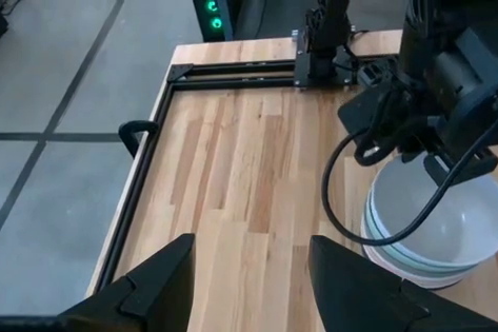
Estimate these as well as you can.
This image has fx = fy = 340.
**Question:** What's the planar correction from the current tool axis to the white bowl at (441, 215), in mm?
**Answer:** right by 275 mm / down by 128 mm

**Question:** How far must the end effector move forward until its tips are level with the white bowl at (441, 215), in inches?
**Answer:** 12.6 in

